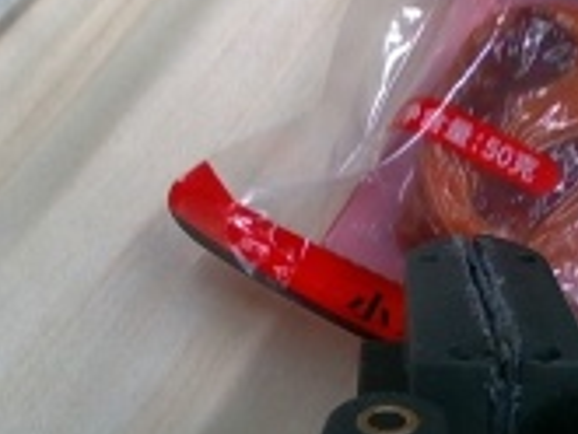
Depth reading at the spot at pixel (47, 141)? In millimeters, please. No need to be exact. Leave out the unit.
147
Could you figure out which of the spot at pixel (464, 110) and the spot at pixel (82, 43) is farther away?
spot at pixel (82, 43)
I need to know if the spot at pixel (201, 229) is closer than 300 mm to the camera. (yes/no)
Yes.
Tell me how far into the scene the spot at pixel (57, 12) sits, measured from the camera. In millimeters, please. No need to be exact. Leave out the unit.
159
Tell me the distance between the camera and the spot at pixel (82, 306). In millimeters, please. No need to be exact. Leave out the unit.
134
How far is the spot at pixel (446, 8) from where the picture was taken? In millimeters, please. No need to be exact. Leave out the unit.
147
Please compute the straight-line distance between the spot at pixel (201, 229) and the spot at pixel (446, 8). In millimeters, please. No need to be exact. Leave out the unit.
65
